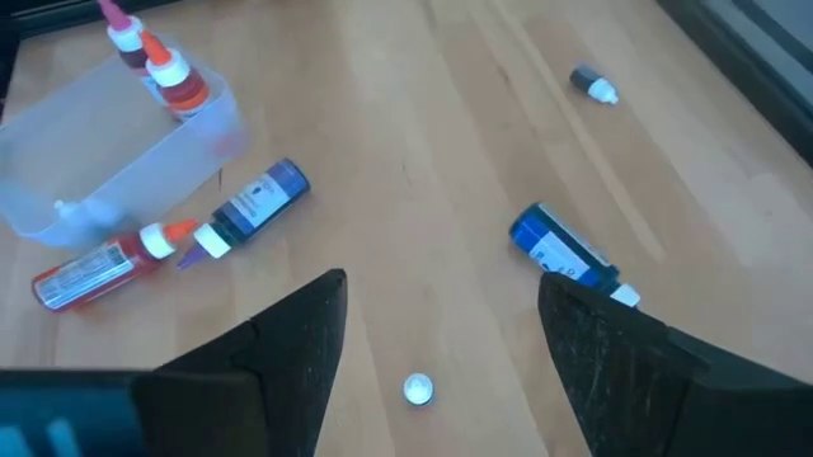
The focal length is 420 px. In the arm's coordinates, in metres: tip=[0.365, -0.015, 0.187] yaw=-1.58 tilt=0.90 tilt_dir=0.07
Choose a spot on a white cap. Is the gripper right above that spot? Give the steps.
White cap: pixel (417, 389)
Going straight down, the gripper lands at: (450, 403)
Error right in the picture ≈ -0.019 m
Error up in the picture ≈ 0.004 m
Picture right, in the arm's axes = (cos(yaw), sin(yaw)) = (cos(-1.58), sin(-1.58)) = (-0.009, -1.000)
Picture up, in the arm's axes = (-sin(yaw), cos(yaw)) = (1.000, -0.009)
Move = error right × picture right + error up × picture up = -0.019 × (-0.009, -1.000) + 0.004 × (1.000, -0.009) = (0.004, 0.019) m
Target = tip + move = (0.365, -0.015) + (0.004, 0.019) = (0.369, 0.004) m
Length of the move = √(0.004² + 0.019²) = 0.019 m
Lined up (within 0.02 m)? 0.019 < 0.02, so yes
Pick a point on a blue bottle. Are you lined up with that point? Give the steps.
Blue bottle: pixel (567, 259)
Going straight down, the gripper lands at: (450, 403)
Error right in the picture ≈ 0.085 m
Error up in the picture ≈ 0.087 m
Picture right, in the arm's axes = (cos(yaw), sin(yaw)) = (cos(-1.58), sin(-1.58)) = (-0.009, -1.000)
Picture up, in the arm's axes = (-sin(yaw), cos(yaw)) = (1.000, -0.009)
Move = error right × picture right + error up × picture up = 0.085 × (-0.009, -1.000) + 0.087 × (1.000, -0.009) = (0.086, -0.086) m
Target = tip + move = (0.365, -0.015) + (0.086, -0.086) = (0.451, -0.101) m
Length of the move = √(0.086² + (-0.086)²) = 0.122 m
Lined up (within 0.02 m)? 0.122 ≥ 0.02, so no
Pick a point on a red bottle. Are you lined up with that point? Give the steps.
Red bottle: pixel (97, 274)
Going straight down, the gripper lands at: (450, 403)
Error right in the picture ≈ -0.262 m
Error up in the picture ≈ 0.090 m
Picture right, in the arm's axes = (cos(yaw), sin(yaw)) = (cos(-1.58), sin(-1.58)) = (-0.009, -1.000)
Picture up, in the arm's axes = (-sin(yaw), cos(yaw)) = (1.000, -0.009)
Move = error right × picture right + error up × picture up = -0.262 × (-0.009, -1.000) + 0.090 × (1.000, -0.009) = (0.092, 0.261) m
Target = tip + move = (0.365, -0.015) + (0.092, 0.261) = (0.457, 0.246) m
Length of the move = √(0.092² + 0.261²) = 0.277 m
Lined up (within 0.02 m)? 0.277 ≥ 0.02, so no
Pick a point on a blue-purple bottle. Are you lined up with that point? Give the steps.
Blue-purple bottle: pixel (254, 202)
Going straight down, the gripper lands at: (450, 403)
Error right in the picture ≈ -0.145 m
Error up in the picture ≈ 0.145 m
Picture right, in the arm's axes = (cos(yaw), sin(yaw)) = (cos(-1.58), sin(-1.58)) = (-0.009, -1.000)
Picture up, in the arm's axes = (-sin(yaw), cos(yaw)) = (1.000, -0.009)
Move = error right × picture right + error up × picture up = -0.145 × (-0.009, -1.000) + 0.145 × (1.000, -0.009) = (0.146, 0.144) m
Target = tip + move = (0.365, -0.015) + (0.146, 0.144) = (0.511, 0.129) m
Length of the move = √(0.146² + 0.144²) = 0.205 m
Lined up (within 0.02 m)? 0.205 ≥ 0.02, so no
